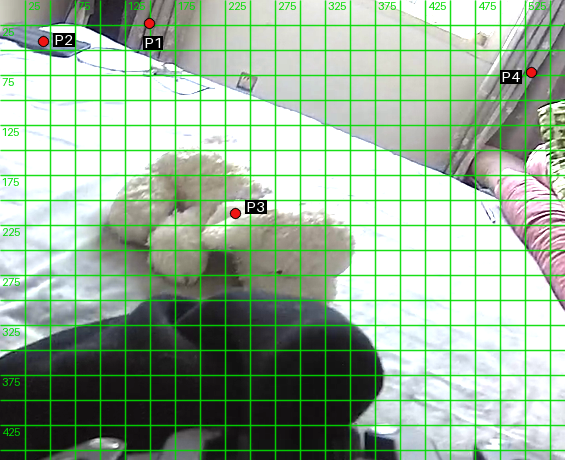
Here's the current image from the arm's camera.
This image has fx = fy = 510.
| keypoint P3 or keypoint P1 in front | Keypoint P3. |
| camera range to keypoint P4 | 2.11 m. |
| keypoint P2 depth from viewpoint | 1.29 m. |
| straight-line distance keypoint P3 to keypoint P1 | 2.16 m. |
